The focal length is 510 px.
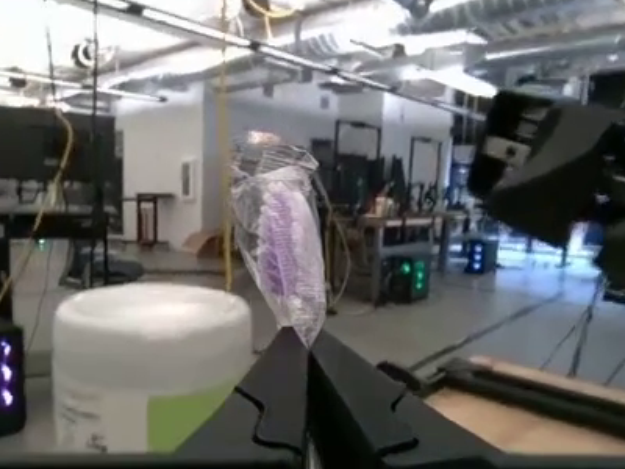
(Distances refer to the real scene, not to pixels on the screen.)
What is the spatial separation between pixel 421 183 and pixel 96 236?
3.776 metres

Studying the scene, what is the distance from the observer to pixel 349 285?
5054 mm

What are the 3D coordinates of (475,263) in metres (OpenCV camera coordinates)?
(1.821, 0.335, 5.954)

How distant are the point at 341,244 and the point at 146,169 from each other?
2616 mm

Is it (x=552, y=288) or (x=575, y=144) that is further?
(x=552, y=288)

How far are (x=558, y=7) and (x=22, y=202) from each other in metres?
4.588

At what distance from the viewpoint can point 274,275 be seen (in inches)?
4.17

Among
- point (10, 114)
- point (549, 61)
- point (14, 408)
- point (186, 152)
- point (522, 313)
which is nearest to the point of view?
point (14, 408)

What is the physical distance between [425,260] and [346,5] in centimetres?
256.7

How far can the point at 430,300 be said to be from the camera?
502.4 cm

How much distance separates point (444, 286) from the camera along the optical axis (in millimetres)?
5495

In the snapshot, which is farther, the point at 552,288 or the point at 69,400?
the point at 552,288

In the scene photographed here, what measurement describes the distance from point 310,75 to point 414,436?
5631 mm

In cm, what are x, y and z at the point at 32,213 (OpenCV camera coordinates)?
(-138.6, -10.6, 236.2)

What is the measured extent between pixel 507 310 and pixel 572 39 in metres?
2.638

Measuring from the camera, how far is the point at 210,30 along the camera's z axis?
16.139ft

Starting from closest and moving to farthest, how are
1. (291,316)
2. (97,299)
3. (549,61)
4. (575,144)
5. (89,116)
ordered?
(291,316) → (575,144) → (97,299) → (89,116) → (549,61)

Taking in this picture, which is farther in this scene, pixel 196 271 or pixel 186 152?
pixel 186 152

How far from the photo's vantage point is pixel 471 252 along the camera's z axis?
596.2cm

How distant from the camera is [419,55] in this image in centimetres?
541.3

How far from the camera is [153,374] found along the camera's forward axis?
223 millimetres

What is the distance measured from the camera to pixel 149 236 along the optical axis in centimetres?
597.0

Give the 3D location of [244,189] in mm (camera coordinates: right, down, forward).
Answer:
(-16, -10, 115)
